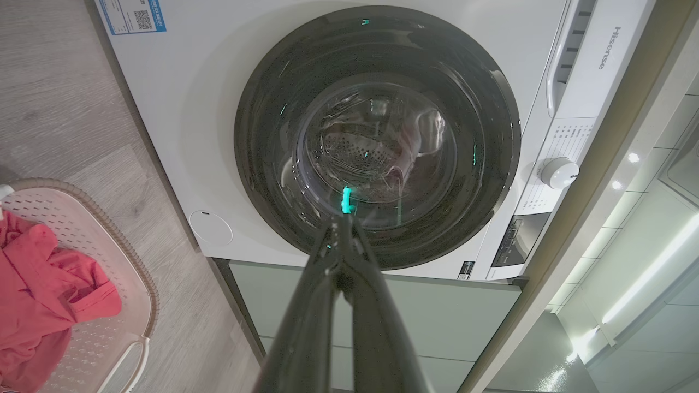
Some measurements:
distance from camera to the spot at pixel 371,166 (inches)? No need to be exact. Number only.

21

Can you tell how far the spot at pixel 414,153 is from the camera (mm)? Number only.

495

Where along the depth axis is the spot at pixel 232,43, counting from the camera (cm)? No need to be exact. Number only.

41

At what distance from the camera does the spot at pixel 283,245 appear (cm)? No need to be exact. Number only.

65

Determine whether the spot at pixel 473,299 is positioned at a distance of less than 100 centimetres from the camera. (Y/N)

Y

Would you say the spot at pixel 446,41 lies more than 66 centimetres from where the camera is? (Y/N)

N

